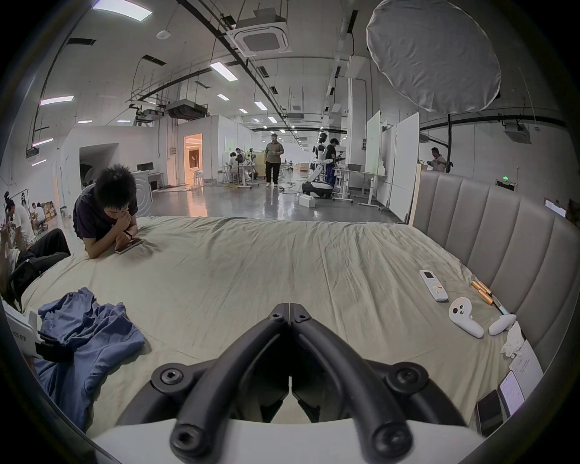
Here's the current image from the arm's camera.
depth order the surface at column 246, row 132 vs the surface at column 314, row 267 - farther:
the surface at column 246, row 132
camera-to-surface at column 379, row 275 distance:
0.462 meters
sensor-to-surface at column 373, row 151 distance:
3.316 meters
